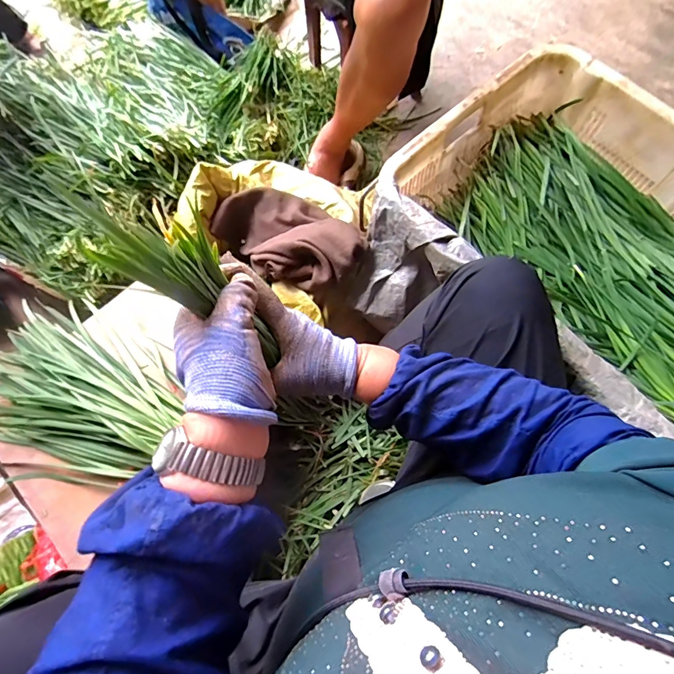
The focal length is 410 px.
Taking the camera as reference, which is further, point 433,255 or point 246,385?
point 433,255

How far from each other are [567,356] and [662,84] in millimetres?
1210

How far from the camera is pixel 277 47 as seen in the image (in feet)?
3.62

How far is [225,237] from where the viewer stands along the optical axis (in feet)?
2.59

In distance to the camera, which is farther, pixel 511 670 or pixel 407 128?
pixel 407 128

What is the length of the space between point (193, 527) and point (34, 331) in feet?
2.16

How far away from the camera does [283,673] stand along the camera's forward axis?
0.789ft

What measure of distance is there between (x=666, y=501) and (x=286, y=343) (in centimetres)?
30.2

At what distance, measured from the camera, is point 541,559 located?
0.21 meters

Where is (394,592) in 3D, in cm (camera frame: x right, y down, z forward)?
(3.7, 16.3, 24.7)

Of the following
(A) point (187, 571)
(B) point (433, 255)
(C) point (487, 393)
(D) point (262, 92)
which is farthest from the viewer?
(D) point (262, 92)

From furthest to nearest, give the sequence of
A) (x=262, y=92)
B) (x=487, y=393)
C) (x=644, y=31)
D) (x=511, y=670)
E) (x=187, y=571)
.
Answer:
(x=644, y=31) > (x=262, y=92) > (x=487, y=393) > (x=187, y=571) > (x=511, y=670)

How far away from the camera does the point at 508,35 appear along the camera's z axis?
1315 millimetres

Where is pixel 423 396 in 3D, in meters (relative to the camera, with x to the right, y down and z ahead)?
(0.082, 0.056, 0.375)

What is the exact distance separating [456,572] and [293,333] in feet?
0.79

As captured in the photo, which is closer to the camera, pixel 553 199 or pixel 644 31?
pixel 553 199

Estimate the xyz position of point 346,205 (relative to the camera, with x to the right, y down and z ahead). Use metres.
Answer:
(0.021, -0.249, 0.803)

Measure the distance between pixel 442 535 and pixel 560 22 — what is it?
5.500 feet

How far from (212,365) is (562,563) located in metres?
0.24

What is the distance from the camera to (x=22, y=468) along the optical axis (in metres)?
0.64

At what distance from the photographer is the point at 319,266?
0.70 meters

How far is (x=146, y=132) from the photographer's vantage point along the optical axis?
93.2 centimetres

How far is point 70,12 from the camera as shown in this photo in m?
1.36
